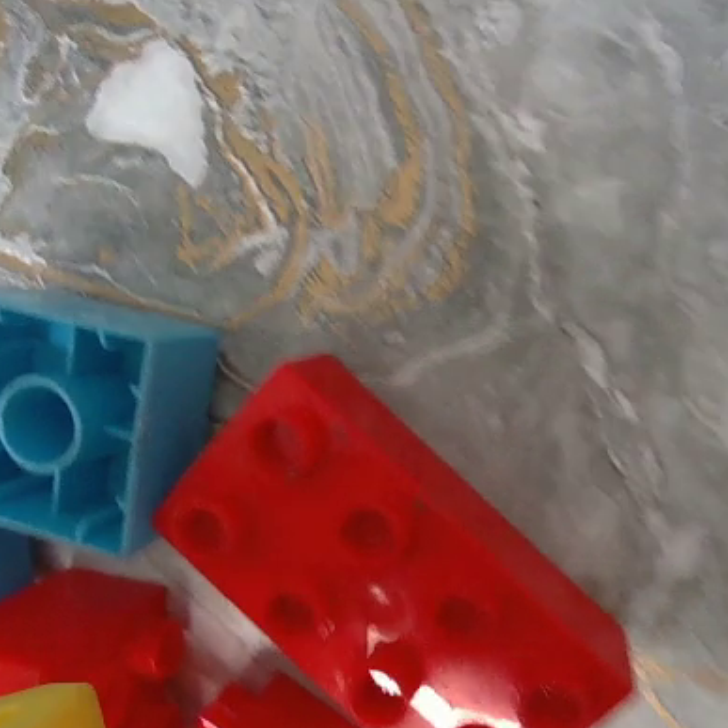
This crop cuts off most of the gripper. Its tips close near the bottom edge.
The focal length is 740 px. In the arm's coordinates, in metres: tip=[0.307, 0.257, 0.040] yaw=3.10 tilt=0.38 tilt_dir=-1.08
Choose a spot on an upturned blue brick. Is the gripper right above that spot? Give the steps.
Upturned blue brick: pixel (64, 443)
Going straight down, the gripper lands at: (438, 691)
Error right in the picture ≈ -0.053 m
Error up in the picture ≈ 0.034 m
Picture right, in the arm's axes = (cos(yaw), sin(yaw)) = (cos(3.10), sin(3.10)) = (-0.999, 0.042)
Picture up, in the arm's axes = (-sin(yaw), cos(yaw)) = (-0.042, -0.999)
Move = error right × picture right + error up × picture up = -0.053 × (-0.999, 0.042) + 0.034 × (-0.042, -0.999) = (0.052, -0.036) m
Target = tip + move = (0.307, 0.257) + (0.052, -0.036) = (0.359, 0.221) m
Length of the move = √(0.052² + (-0.036)²) = 0.063 m
Lined up (within 0.02 m)? 0.063 ≥ 0.02, so no
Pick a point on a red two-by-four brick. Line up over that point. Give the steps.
Red two-by-four brick: pixel (392, 584)
Going straight down, the gripper lands at: (438, 691)
Error right in the picture ≈ -0.006 m
Error up in the picture ≈ 0.015 m
Picture right, in the arm's axes = (cos(yaw), sin(yaw)) = (cos(3.10), sin(3.10)) = (-0.999, 0.042)
Picture up, in the arm's axes = (-sin(yaw), cos(yaw)) = (-0.042, -0.999)
Move = error right × picture right + error up × picture up = -0.006 × (-0.999, 0.042) + 0.015 × (-0.042, -0.999) = (0.005, -0.015) m
Target = tip + move = (0.307, 0.257) + (0.005, -0.015) = (0.312, 0.242) m
Length of the move = √(0.005² + (-0.015)²) = 0.016 m
Already lined up (within 0.02 m)? 0.016 < 0.02, so yes
